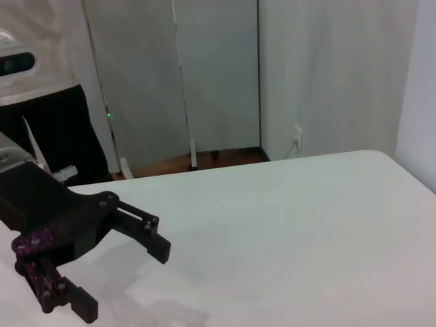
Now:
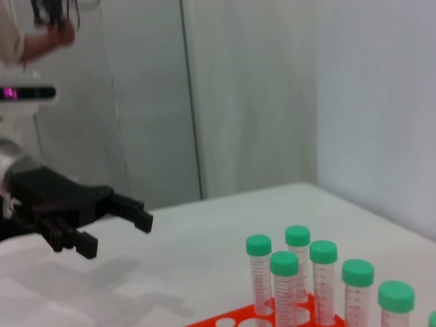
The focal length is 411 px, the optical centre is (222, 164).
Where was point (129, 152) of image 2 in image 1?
[185, 65]
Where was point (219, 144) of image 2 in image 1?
[284, 67]
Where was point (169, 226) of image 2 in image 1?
[202, 200]
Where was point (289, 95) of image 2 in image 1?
[378, 24]
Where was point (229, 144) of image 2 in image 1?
[295, 70]
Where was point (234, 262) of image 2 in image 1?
[270, 276]
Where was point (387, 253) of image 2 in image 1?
out of view
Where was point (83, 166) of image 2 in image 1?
[137, 76]
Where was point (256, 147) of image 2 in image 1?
[326, 80]
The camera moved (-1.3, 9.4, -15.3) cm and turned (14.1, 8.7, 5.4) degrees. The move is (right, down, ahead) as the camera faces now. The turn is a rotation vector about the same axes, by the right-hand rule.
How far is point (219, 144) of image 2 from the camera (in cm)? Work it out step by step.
Match in image 1: (284, 67)
Lens distortion: small
Corrected for the turn = (284, 67) rotated by (-14.1, -8.7, -5.4) degrees = (216, 168)
Disparity in y = 168 - 144 = 24 px
Pixels from centre = 168 - 164 = 4 px
Depth = (focal length * move down - pixels from centre * move ahead) / disparity = (411 * 9.4 - 4 * (-15.3)) / 24 = (3863.4 - (-61.2)) / 24 = 3924.6 / 24 = 163.5 cm
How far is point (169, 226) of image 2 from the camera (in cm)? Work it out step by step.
Match in image 1: (202, 200)
Lens distortion: small
Corrected for the turn = (202, 200) rotated by (-14.1, -8.7, -5.4) degrees = (144, 313)
Disparity in y = 313 - 226 = 87 px
Pixels from centre = 313 - 164 = 149 px
Depth = (focal length * move down - pixels from centre * move ahead) / disparity = (411 * 9.4 - 149 * (-15.3)) / 87 = (3863.4 - (-2279.7)) / 87 = 6143.1 / 87 = 70.6 cm
